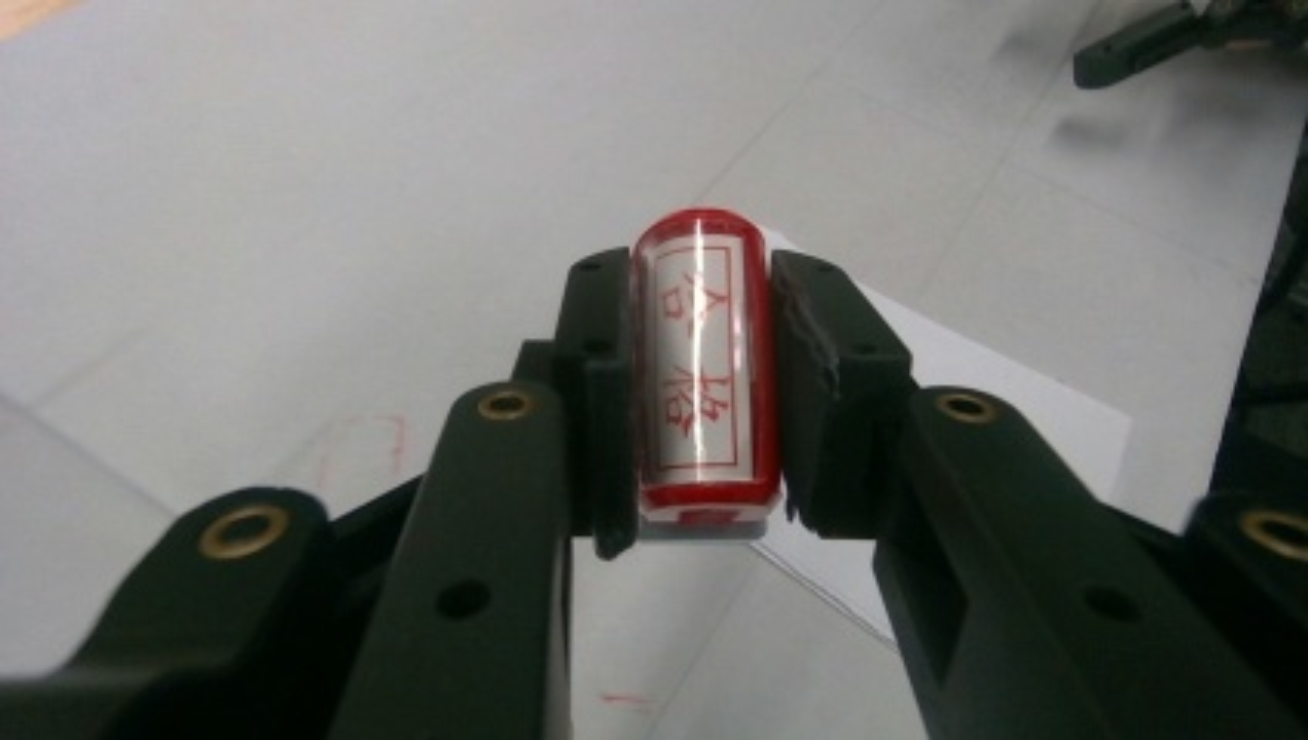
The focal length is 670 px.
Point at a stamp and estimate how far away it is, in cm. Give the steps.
Location: (704, 371)
Opposite edges: (699, 210), (709, 522)
Apparent size = √((709 − 699)² + (522 − 210)²) = 312 px
True size ≈ 4.9 cm
Distance = focal length × true size ÷ apparent size = 670 × 4.9 ÷ 312 = 10.5 cm
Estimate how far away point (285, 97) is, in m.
0.290
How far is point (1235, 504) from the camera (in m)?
0.066
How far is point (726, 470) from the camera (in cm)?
9.8
